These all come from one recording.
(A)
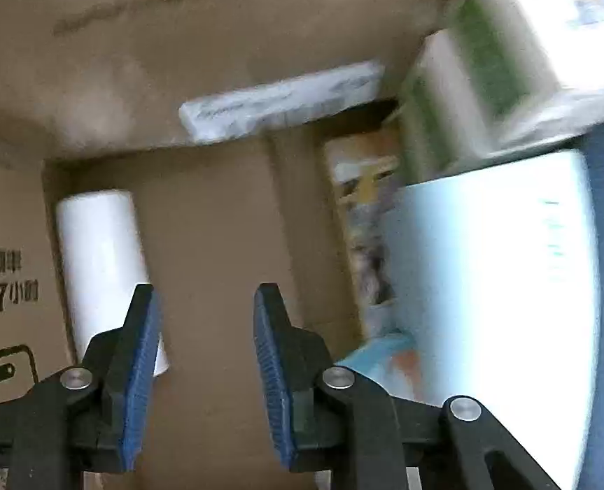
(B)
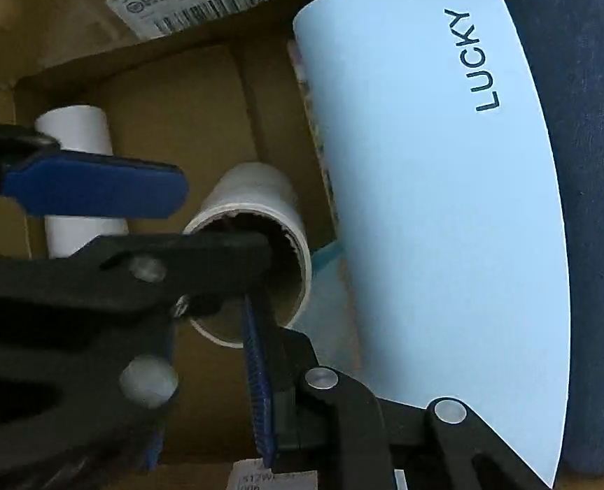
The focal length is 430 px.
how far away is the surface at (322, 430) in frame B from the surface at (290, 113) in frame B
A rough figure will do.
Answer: Roughly 22 cm.
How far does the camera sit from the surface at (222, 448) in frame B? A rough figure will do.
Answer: Roughly 28 cm.
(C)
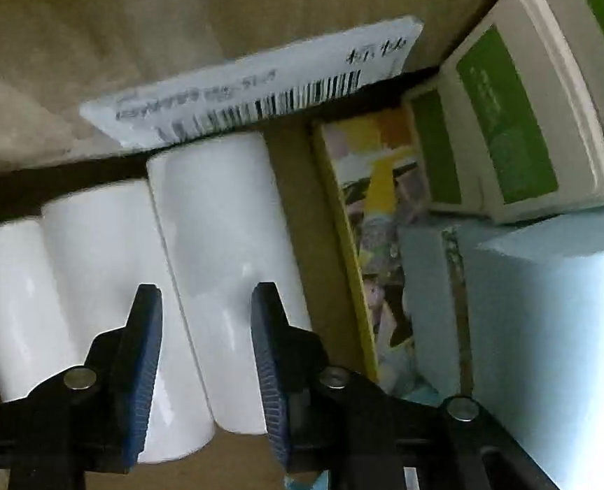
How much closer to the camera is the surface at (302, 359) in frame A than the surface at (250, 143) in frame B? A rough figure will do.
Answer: 17 cm.
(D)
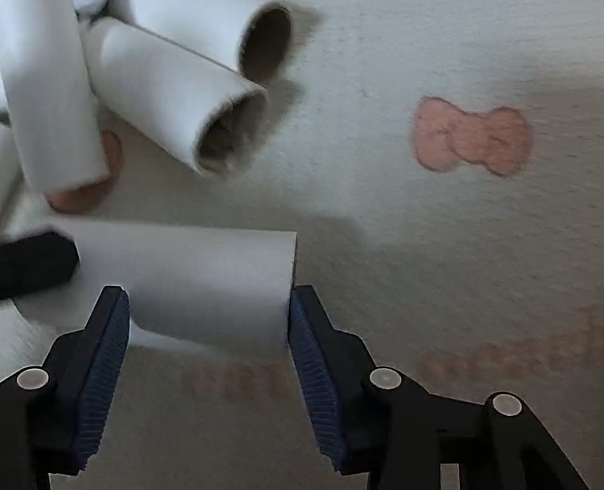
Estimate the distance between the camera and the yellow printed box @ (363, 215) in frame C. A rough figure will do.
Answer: Roughly 18 cm.
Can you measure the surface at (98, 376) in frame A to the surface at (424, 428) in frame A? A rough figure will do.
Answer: Roughly 6 cm.
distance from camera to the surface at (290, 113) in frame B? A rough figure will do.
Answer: Roughly 26 cm.
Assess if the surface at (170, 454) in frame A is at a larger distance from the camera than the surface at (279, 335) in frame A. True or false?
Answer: True.
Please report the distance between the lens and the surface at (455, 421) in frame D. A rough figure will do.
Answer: Roughly 8 cm.
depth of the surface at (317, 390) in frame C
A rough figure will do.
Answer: Roughly 9 cm.
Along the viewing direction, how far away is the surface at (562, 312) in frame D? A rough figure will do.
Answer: Roughly 15 cm.
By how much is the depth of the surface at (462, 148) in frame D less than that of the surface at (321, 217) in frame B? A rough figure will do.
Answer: 8 cm.
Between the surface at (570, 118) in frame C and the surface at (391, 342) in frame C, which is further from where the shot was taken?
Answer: The surface at (391, 342) in frame C.
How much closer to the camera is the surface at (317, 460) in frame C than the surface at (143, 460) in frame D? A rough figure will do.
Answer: 8 cm.
